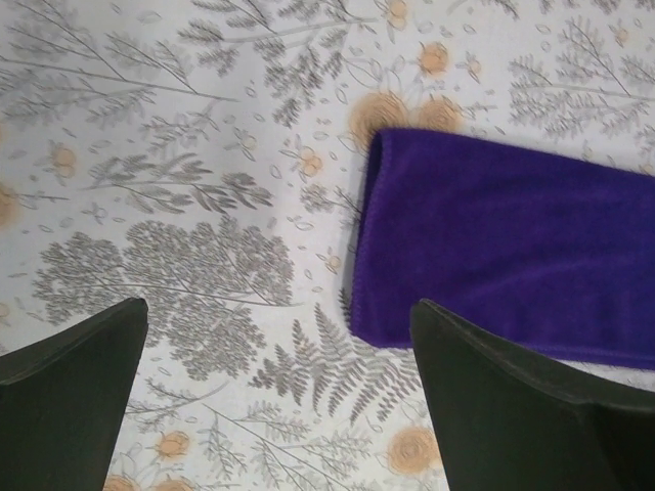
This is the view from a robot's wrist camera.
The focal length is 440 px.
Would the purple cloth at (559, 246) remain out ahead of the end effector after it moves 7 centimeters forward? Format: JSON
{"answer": true}
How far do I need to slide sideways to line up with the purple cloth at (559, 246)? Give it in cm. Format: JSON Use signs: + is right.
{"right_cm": 20.1}
